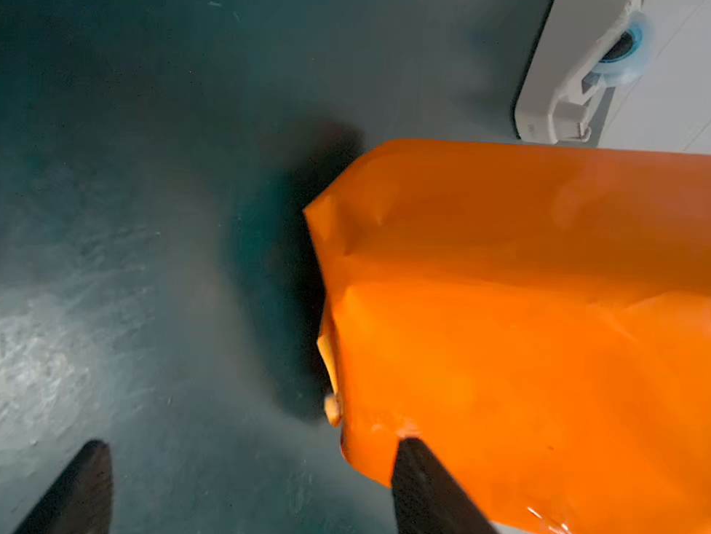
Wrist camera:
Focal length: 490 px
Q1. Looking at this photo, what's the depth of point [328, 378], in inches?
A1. 10.2

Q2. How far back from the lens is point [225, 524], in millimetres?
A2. 219

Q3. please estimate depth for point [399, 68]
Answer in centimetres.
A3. 22.0

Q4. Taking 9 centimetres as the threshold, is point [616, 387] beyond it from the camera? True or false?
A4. true

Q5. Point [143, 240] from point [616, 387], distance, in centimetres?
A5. 14.7

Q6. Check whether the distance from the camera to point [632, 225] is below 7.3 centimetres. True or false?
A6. false

